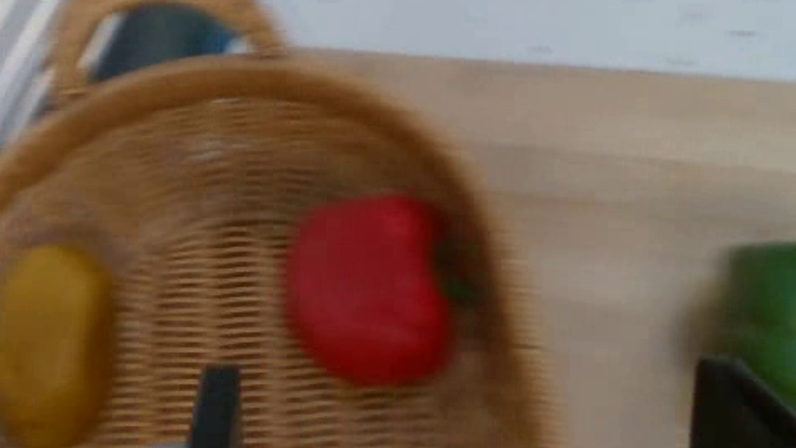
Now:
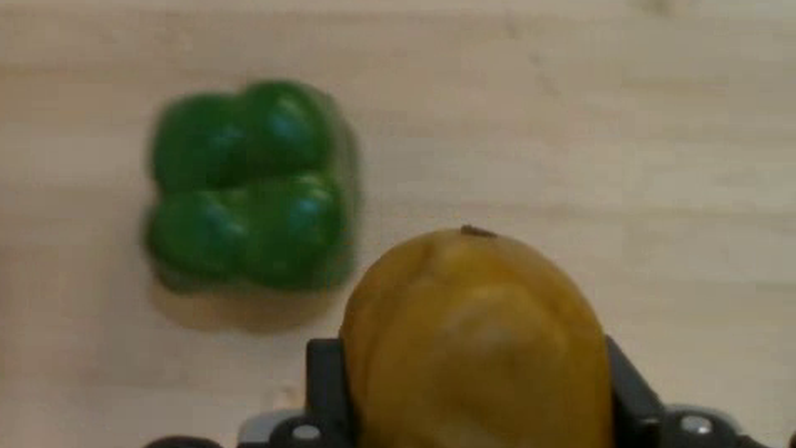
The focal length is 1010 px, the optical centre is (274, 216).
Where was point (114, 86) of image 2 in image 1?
[629, 221]
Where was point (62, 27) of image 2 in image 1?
[577, 166]
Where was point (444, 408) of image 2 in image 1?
out of view
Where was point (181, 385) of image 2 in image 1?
out of view
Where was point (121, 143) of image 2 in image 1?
[637, 271]
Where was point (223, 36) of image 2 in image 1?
[734, 186]
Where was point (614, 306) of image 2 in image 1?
out of view
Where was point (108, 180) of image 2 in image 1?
[625, 302]
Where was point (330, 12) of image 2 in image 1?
out of view
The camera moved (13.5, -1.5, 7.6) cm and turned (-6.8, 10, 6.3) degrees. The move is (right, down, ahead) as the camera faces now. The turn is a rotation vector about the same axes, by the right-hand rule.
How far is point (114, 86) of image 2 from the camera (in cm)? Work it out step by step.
Same point in image 1: (629, 221)
Lens distortion: small
Corrected for the turn = (629, 221) rotated by (6.8, -10, -6.3) degrees = (435, 75)
Shift in x = 435 - 114 = 321 px
Pixels from centre = 435 - 274 = 161 px
Depth = (focal length * move right - pixels from centre * move ahead) / shift = (1010 * 13.5 - 161 * 7.6) / 321 = (13635 - 1223.6) / 321 = 12411.4 / 321 = 38.7 cm
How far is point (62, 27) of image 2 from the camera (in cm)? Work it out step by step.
Same point in image 1: (577, 166)
Lens distortion: small
Corrected for the turn = (577, 166) rotated by (6.8, -10, -6.3) degrees = (382, 26)
Shift in x = 382 - 62 = 320 px
Pixels from centre = 382 - 274 = 108 px
Depth = (focal length * move right - pixels from centre * move ahead) / shift = (1010 * 13.5 - 108 * 7.6) / 320 = (13635 - 820.8) / 320 = 12814.2 / 320 = 40.0 cm
